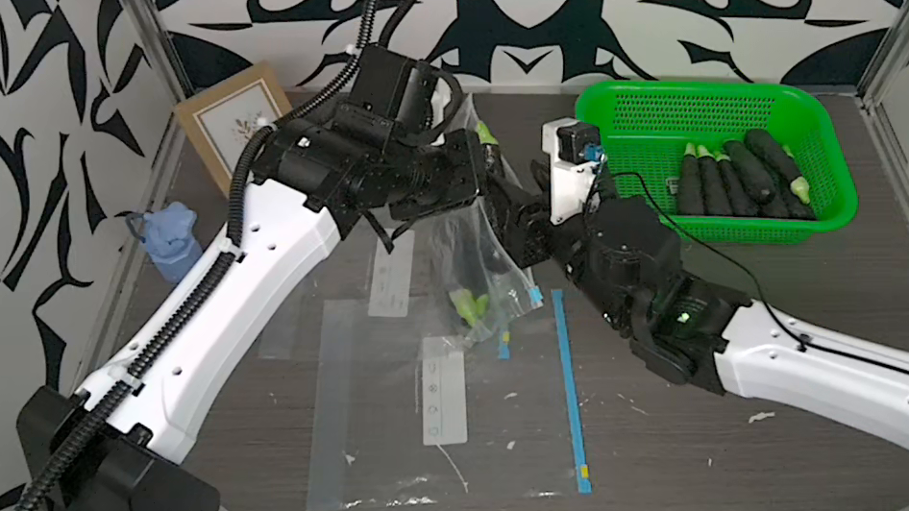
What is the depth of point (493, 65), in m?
1.236
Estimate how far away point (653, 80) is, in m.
1.263
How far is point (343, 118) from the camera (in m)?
0.571
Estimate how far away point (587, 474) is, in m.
0.842
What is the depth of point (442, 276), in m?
0.893
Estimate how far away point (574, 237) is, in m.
0.658
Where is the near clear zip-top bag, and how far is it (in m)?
(412, 401), 0.897 m
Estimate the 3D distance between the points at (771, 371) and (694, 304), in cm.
8.6
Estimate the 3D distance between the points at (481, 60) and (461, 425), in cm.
60.7
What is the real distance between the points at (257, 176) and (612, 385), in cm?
57.9
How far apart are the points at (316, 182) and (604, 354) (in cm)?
55.4
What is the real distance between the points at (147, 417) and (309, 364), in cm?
53.3
